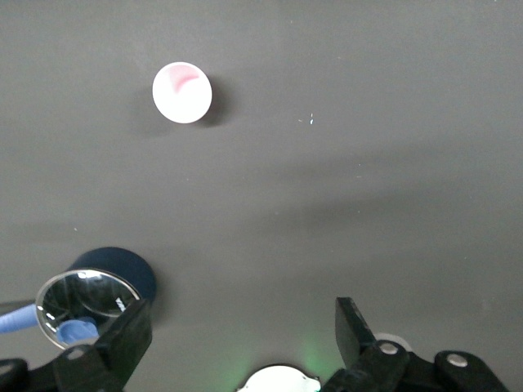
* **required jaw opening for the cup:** 77 mm.
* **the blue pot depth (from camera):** 500 mm.
